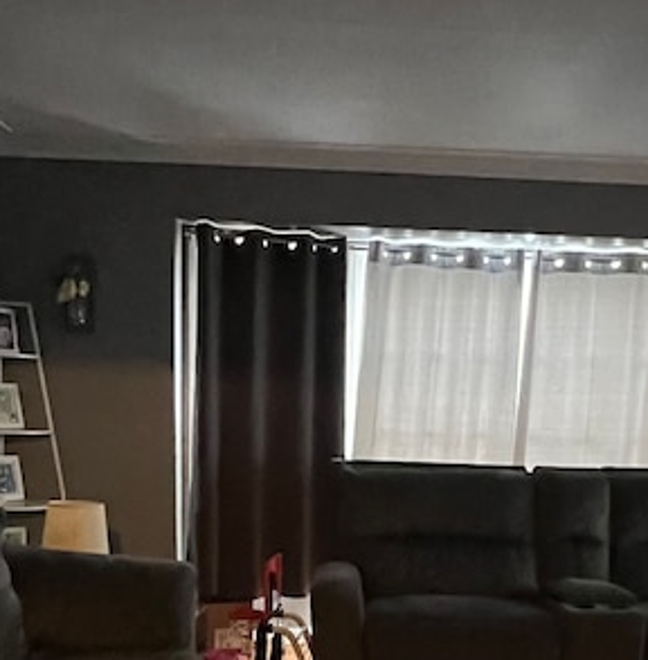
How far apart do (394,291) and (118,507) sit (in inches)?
68.2

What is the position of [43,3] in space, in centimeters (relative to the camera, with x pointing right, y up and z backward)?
(-76, 89, -228)

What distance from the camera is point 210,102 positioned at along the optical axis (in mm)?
3110

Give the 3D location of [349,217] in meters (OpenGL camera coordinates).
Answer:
(0.13, 0.53, -3.91)

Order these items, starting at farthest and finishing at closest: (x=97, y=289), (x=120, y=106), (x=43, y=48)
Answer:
(x=97, y=289), (x=120, y=106), (x=43, y=48)

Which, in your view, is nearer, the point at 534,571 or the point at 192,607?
the point at 192,607

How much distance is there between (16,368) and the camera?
389 centimetres

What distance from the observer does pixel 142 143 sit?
12.4 feet

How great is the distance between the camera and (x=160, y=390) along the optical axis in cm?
387

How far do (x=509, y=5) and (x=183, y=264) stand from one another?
2310mm

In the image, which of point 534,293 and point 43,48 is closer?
point 43,48

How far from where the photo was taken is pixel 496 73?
2.67m

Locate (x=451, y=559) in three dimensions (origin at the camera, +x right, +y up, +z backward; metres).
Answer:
(0.55, -1.00, -3.48)

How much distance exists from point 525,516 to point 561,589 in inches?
14.1

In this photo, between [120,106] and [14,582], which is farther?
[120,106]

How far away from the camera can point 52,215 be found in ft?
12.7

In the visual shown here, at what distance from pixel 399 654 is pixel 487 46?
2.18 meters

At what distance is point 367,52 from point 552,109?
86 centimetres

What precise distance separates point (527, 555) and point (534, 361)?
110cm

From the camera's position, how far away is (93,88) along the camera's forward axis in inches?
119

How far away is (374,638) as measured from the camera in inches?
121

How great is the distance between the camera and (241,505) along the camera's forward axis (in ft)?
13.4

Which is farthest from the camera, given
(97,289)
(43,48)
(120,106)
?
(97,289)
